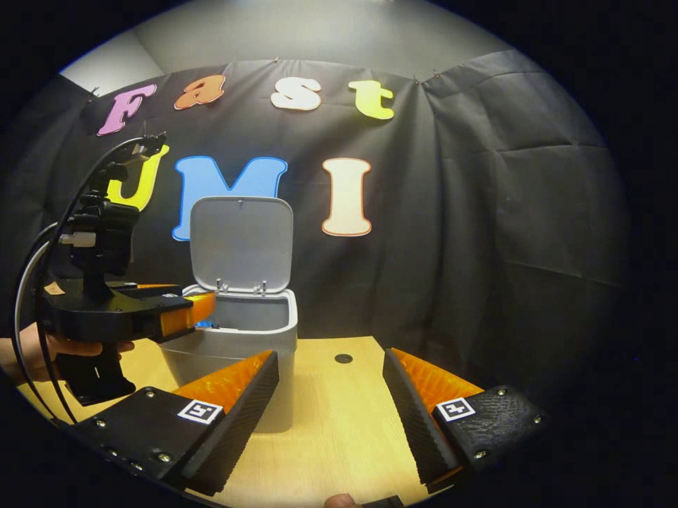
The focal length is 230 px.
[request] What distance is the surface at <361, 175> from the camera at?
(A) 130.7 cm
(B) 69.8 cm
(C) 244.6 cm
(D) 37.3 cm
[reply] B
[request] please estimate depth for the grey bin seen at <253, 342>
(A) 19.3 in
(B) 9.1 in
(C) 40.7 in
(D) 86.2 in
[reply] B
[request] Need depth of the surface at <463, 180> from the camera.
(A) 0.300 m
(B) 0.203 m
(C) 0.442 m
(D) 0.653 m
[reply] D
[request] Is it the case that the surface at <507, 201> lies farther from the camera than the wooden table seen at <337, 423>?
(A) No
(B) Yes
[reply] B
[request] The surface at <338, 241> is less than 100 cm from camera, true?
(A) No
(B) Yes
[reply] B
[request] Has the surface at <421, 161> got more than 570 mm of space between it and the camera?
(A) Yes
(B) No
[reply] A
